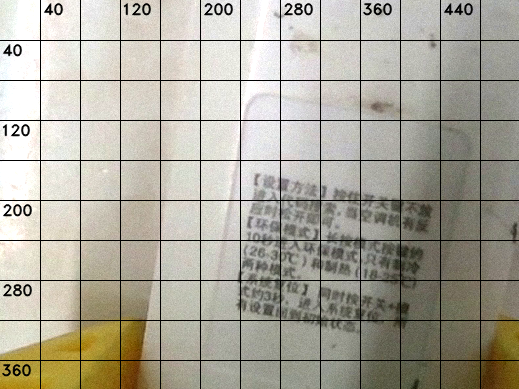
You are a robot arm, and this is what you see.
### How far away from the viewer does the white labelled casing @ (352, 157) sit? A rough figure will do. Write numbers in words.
Three inches

